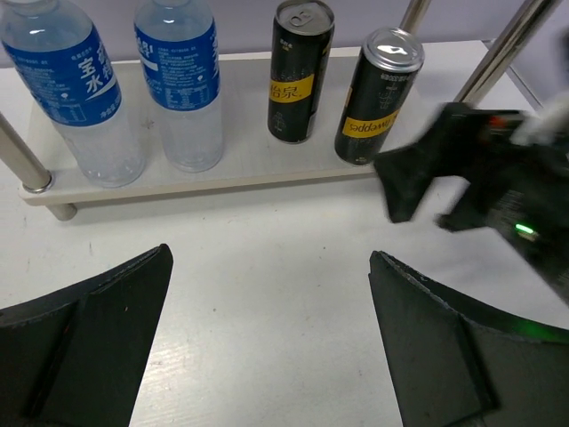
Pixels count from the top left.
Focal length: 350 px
Looking at the image, how far left or right of the fingertips is the shelf leg at <16, 155> (inches)? Answer in a sentence.
Answer:
For the fingers to line up with the shelf leg at <16, 155>, the hand should shift 9.4 in left.
Looking at the image, how far left or right of the fingertips is the can at <303, 24> (inches)? Answer in a sentence.
Answer:
For the fingers to line up with the can at <303, 24>, the hand should shift 0.8 in right.
From the fingertips, how far forward (along the gripper axis) is the can at <303, 24> (inches)? Answer in a sentence.
Answer:
Only counting the approach direction, the can at <303, 24> is forward of the fingertip plane by 9.5 in.
Along the line the hand is pointing, how far ahead of the fingertips does the shelf leg at <16, 155> lie (inches)? Answer in a sentence.
Answer:
In the pointing direction, the distance still to close between the jaws and the shelf leg at <16, 155> is 6.2 in.
